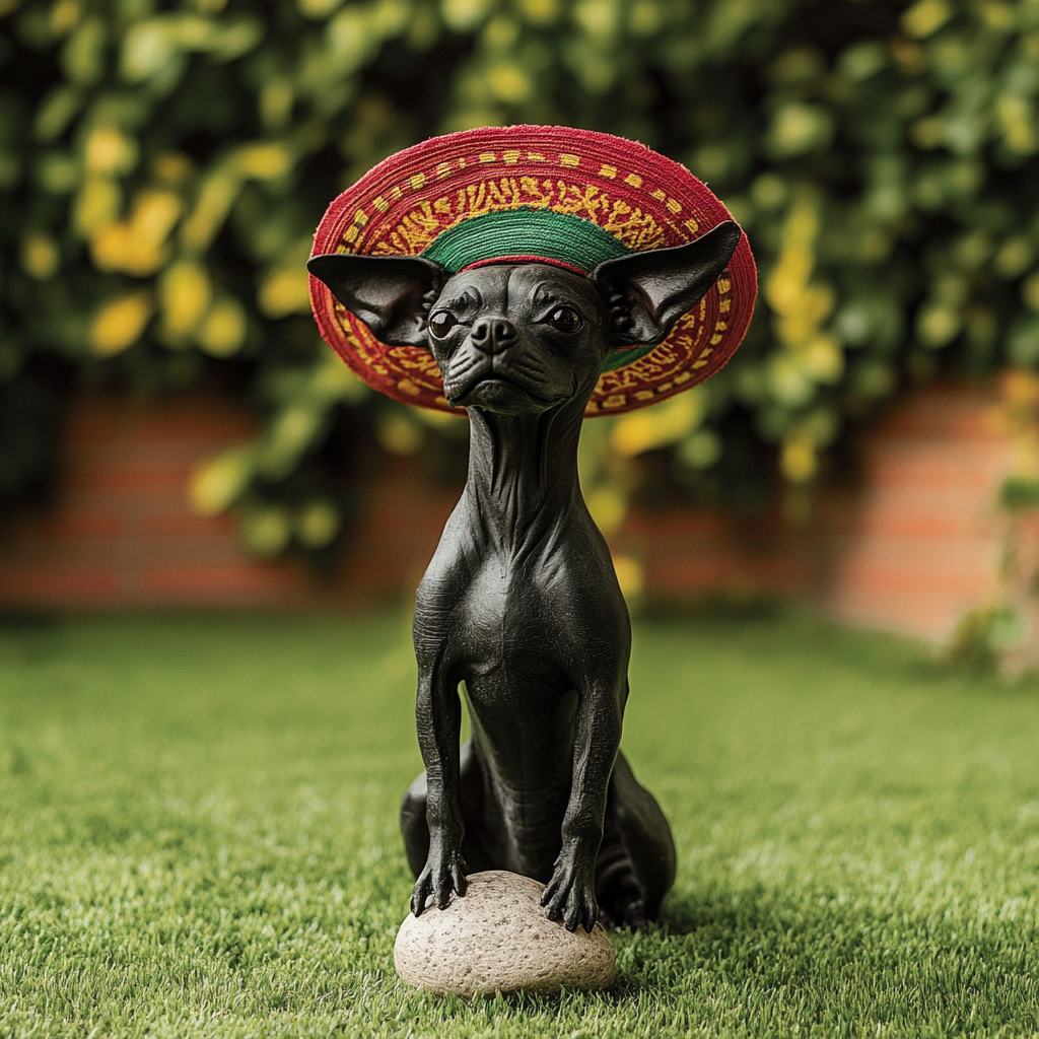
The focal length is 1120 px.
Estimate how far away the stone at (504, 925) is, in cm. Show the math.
Opposite edges: (393, 949), (611, 941)
Physical span ≈ 29.6 cm
Apparent span = √((611 - 393)² + (949 - 941)²) = 218 px
Distance = focal length × physical span / apparent span = 1120 × 29.6 / 218 = 152.1 cm
